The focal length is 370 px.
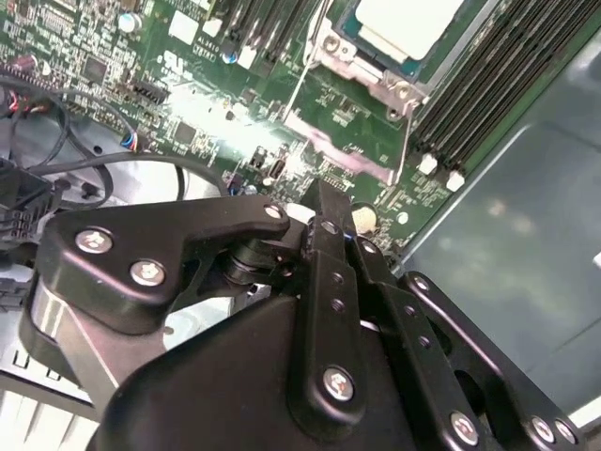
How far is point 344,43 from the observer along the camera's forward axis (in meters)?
0.20

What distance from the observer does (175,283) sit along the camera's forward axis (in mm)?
74

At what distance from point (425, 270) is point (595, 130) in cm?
11.3

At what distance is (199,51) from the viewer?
0.20 metres

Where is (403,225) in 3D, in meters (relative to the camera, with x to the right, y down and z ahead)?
(0.071, 0.002, 0.254)

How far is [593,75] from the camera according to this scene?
0.608ft

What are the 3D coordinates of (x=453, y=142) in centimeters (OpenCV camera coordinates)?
(9.2, -4.8, 22.1)

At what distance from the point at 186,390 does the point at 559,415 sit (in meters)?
0.09

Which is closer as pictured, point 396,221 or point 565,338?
point 565,338

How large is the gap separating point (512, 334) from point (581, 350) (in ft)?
0.09

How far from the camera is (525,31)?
0.632ft

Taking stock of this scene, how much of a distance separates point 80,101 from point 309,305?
0.21m

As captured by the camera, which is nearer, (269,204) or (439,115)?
(269,204)

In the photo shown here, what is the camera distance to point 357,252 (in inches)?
5.03

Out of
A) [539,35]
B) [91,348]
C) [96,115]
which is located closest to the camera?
[91,348]

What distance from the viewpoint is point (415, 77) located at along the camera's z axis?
0.665 ft

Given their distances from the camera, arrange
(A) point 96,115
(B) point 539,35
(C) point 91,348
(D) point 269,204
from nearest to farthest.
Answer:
(C) point 91,348
(D) point 269,204
(B) point 539,35
(A) point 96,115

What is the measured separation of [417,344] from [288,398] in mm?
36

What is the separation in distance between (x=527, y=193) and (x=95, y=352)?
0.20 meters

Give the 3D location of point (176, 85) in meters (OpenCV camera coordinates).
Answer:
(-0.071, -0.080, 0.215)

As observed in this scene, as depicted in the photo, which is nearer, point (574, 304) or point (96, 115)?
point (574, 304)

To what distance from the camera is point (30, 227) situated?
175 mm

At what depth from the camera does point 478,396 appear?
99 millimetres
